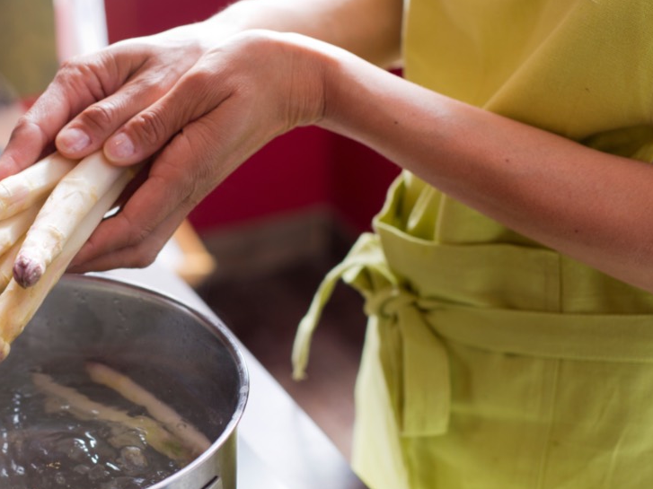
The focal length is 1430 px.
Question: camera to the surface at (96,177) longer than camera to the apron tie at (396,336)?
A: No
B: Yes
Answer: A

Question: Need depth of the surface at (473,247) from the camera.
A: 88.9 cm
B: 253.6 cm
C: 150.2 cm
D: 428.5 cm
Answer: A

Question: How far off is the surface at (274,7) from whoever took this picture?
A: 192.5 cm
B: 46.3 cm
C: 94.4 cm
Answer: C

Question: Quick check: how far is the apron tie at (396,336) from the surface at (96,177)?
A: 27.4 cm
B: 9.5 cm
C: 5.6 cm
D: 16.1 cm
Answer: A

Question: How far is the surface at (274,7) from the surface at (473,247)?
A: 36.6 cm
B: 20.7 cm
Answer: B

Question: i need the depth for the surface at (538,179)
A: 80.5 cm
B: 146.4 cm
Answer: A

